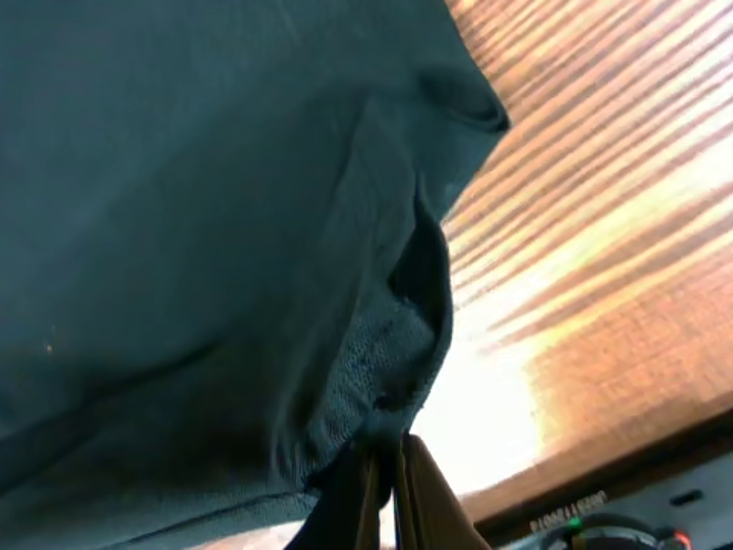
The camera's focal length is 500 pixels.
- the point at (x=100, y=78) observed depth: 23.0 cm
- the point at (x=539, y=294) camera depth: 22.8 cm
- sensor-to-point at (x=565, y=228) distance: 21.3 cm
